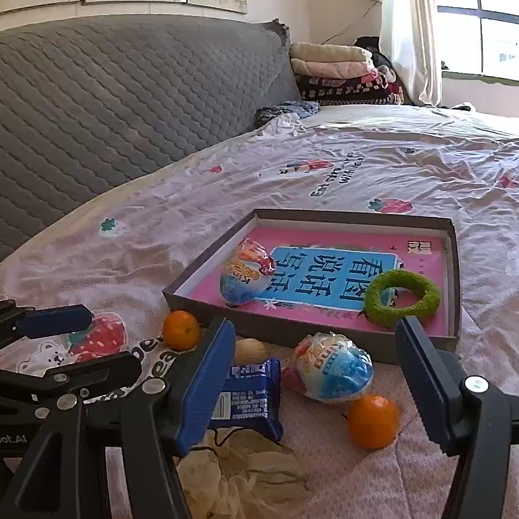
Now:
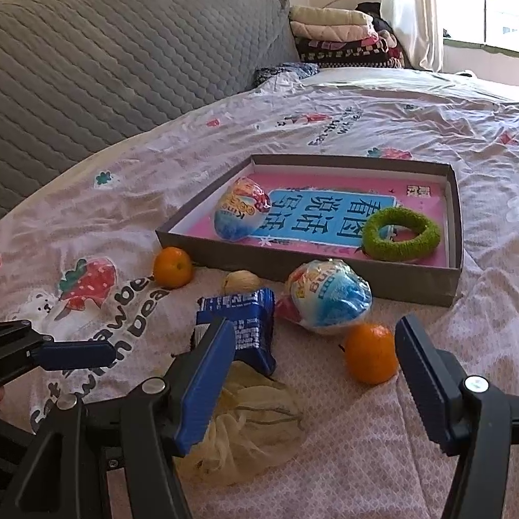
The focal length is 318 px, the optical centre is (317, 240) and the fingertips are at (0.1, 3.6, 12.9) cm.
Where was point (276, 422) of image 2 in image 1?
[284, 483]
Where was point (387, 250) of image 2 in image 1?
[388, 317]
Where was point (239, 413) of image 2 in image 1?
[249, 475]
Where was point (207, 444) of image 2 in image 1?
[218, 499]
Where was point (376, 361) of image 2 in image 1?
[377, 428]
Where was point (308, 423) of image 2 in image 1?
[313, 483]
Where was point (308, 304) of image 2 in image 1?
[313, 378]
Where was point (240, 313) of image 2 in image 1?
[249, 383]
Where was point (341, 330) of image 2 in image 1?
[344, 402]
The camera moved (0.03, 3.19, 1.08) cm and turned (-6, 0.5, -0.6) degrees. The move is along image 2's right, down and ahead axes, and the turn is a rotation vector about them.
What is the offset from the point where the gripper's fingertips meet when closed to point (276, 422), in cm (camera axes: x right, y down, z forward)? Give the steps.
Same point in image 1: (284, 483)
Lens distortion: too large to triangulate
Depth ≈ 15.9 cm
Right of the camera ≈ -2.3 cm
Down from the camera ≈ 10.4 cm
From the fingertips = (right, down, depth) − fingertips = (-2.3, 10.4, 15.9) − (0.1, 3.6, 12.9) = (-2.4, 6.8, 3.0) cm
Between the fingers? no
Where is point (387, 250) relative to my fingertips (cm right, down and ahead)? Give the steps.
Same point in image 1: (388, 317)
Lens distortion: too large to triangulate
Depth ≈ 27.0 cm
Right of the camera ≈ 6.1 cm
Down from the camera ≈ 0.9 cm
From the fingertips = (right, down, depth) − fingertips = (6.1, 0.9, 27.0) − (0.1, 3.6, 12.9) = (6.0, -2.7, 14.1) cm
Between the fingers? no
